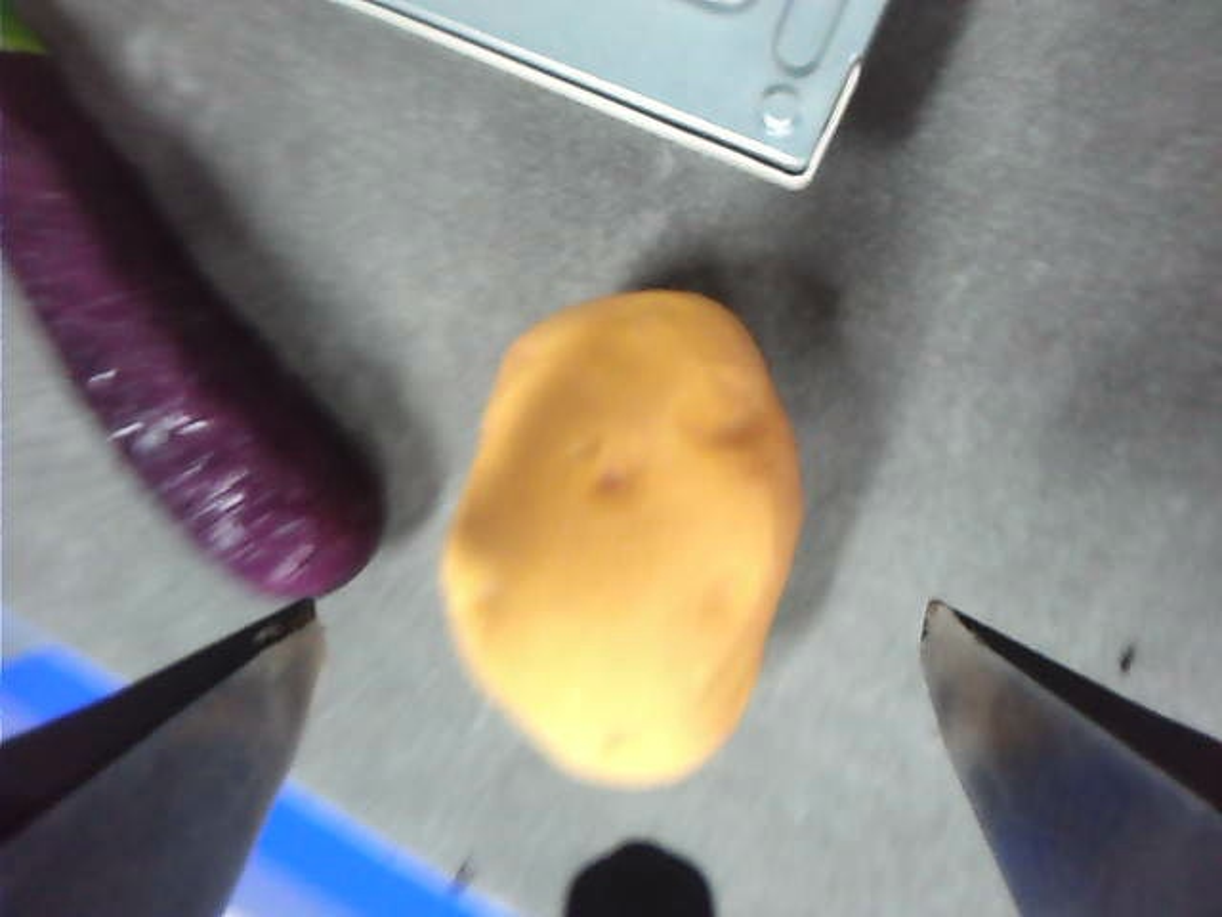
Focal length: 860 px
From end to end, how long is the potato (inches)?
close to 4 in
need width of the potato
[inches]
Just about 2 in.
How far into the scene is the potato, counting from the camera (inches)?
It's 5 in away.
